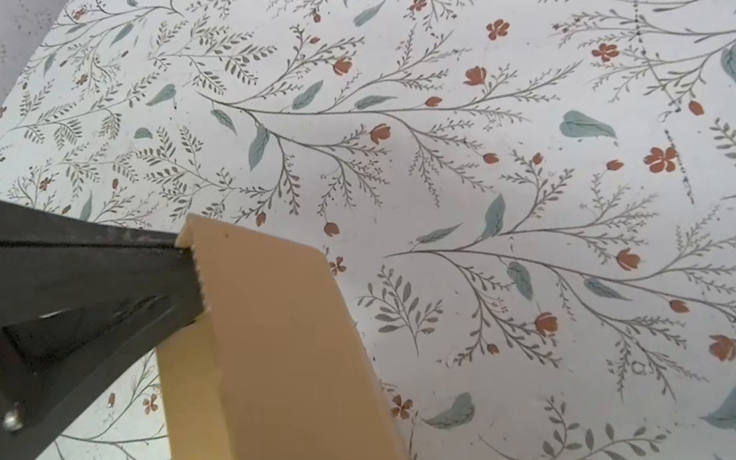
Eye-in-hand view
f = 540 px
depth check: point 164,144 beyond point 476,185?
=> Yes.
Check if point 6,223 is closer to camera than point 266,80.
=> Yes.
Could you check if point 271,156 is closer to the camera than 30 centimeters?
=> No.
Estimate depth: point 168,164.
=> It's roughly 43.6 centimeters from the lens.
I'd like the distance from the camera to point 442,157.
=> Estimated at 36.0 centimeters.
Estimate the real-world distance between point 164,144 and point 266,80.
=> Somewhere around 10.1 centimeters.
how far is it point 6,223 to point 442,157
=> roughly 27.1 centimeters
